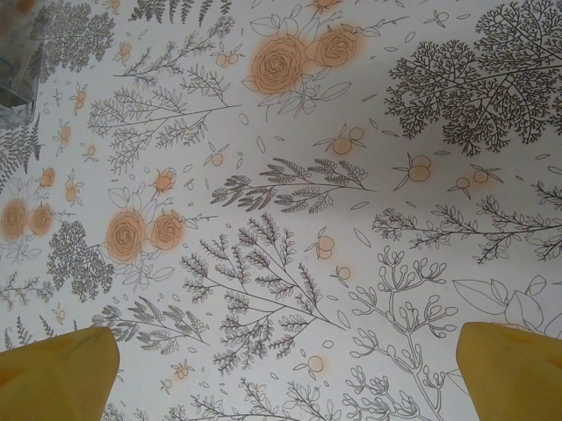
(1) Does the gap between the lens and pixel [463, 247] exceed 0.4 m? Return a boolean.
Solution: False
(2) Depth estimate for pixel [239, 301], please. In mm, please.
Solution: About 221 mm.
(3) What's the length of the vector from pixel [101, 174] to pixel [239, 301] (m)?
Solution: About 0.167 m.
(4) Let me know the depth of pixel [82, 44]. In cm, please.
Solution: About 32.3 cm.
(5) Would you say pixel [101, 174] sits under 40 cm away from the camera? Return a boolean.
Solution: True
